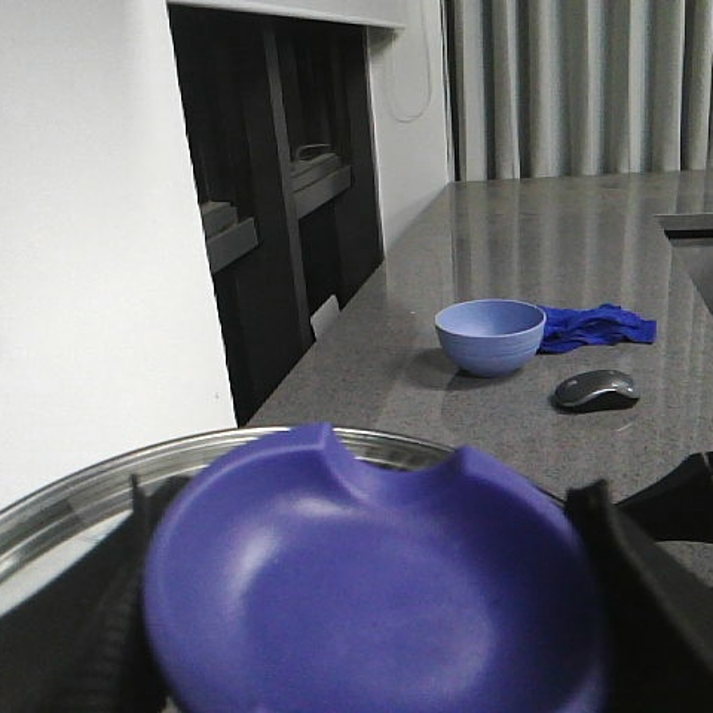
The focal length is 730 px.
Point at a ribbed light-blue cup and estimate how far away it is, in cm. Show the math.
Location: (490, 337)
Opposite edges: (438, 337), (541, 337)
Apparent size = 541 - 438 = 103 px
True size ≈ 12.9 cm
Distance from the camera = focal length * true size / apparent size = 730 * 12.9 / 103 = 91.4 cm
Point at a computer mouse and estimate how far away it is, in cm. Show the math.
Location: (602, 389)
Opposite edges: (554, 394), (635, 387)
Apparent size = sqrt((635 - 554)^2 + (394 - 387)^2) = 81 px
True size ≈ 9.1 cm
Distance from the camera = focal length * true size / apparent size = 730 * 9.1 / 81 = 82.0 cm
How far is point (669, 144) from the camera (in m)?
2.305
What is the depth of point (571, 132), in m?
2.402
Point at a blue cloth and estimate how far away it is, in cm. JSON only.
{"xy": [602, 326], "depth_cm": 103.0}
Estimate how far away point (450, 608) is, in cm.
8.8
